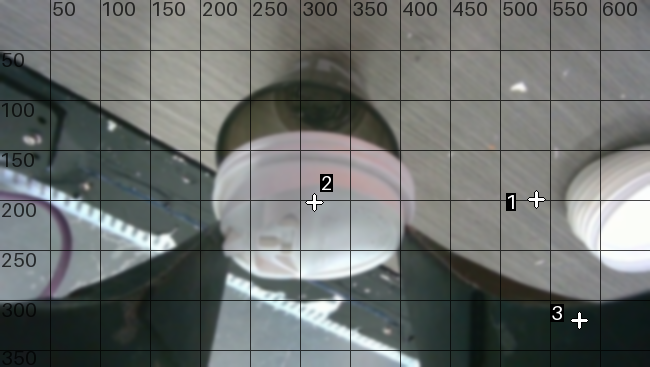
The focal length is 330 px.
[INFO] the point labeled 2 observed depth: 11.5 cm
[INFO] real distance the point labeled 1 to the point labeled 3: 26.5 cm
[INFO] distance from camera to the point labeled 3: 4.7 cm
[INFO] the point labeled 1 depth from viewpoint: 27.2 cm
